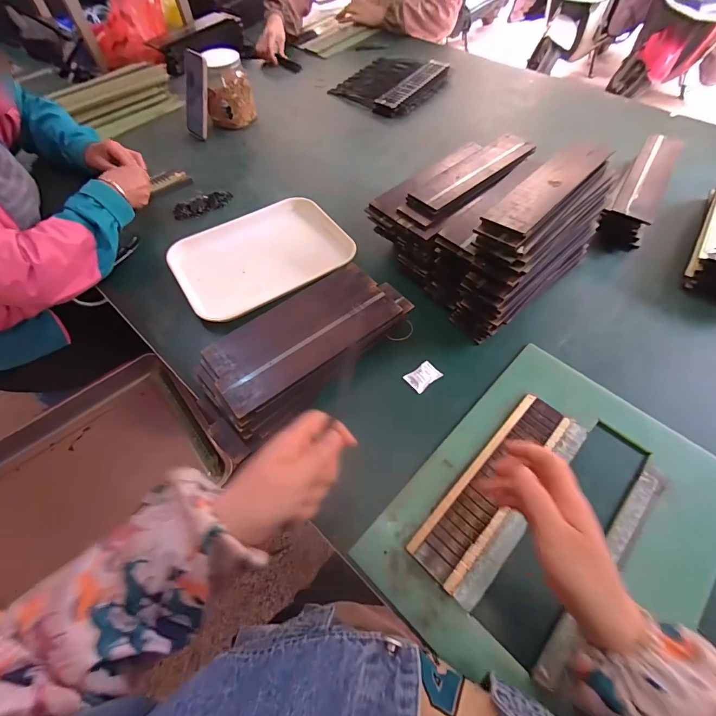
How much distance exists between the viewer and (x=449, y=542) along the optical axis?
39.8 cm

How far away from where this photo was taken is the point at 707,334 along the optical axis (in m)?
0.54

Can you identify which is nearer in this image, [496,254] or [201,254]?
[496,254]

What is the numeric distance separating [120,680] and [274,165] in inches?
34.55

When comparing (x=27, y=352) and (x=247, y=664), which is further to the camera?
(x=27, y=352)

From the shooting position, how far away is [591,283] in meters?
0.59

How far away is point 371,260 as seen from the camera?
674 millimetres

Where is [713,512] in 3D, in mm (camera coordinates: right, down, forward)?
(414, 180, 413)

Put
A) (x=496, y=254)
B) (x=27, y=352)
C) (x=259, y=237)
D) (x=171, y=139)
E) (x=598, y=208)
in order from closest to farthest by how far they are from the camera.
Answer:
1. (x=496, y=254)
2. (x=598, y=208)
3. (x=259, y=237)
4. (x=27, y=352)
5. (x=171, y=139)

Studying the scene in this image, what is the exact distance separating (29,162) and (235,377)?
2.598 feet

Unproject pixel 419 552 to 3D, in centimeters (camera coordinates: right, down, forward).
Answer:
(6.8, 21.7, 39.5)

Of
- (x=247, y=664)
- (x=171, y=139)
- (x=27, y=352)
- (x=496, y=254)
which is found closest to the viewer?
(x=247, y=664)

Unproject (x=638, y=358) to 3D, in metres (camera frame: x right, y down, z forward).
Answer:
(0.420, 0.001, 0.533)

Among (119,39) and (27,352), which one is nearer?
(27,352)

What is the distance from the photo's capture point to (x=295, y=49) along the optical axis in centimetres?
108.7

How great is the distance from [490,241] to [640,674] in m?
0.44

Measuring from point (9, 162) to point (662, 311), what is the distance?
119.4cm

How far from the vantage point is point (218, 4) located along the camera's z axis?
1.13 metres

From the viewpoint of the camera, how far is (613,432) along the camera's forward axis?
0.47 meters

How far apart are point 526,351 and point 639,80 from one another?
8.213ft

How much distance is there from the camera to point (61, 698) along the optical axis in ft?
0.70

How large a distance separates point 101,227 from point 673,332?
937 millimetres

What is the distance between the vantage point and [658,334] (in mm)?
548
